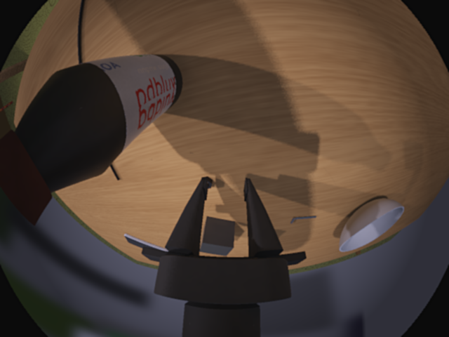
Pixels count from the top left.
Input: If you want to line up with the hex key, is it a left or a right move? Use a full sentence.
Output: The side of the gripper that the hex key is on is the right.
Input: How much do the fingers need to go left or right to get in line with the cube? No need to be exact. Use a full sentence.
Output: Laterally, the cube lies away from the gripper tips by 1 cm to the left.
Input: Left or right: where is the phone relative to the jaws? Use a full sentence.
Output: To bring the tool in line with the phone, nudge it left.
